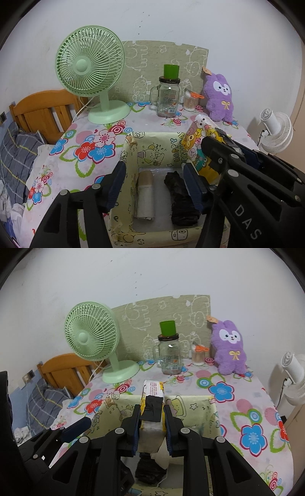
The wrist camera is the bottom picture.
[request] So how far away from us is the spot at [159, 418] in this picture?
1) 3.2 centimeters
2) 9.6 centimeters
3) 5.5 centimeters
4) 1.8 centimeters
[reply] 2
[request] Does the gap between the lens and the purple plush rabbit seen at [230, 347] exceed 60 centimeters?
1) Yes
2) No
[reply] 2
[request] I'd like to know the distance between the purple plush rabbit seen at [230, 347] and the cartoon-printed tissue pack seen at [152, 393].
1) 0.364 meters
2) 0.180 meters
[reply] 1
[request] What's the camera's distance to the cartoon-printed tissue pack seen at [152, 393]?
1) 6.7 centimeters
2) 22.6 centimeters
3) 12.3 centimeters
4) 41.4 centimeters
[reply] 3
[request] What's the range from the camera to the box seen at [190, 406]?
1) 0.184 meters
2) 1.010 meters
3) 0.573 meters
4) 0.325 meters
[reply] 1
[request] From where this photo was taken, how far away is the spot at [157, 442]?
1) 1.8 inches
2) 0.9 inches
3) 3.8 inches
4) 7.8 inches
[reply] 3
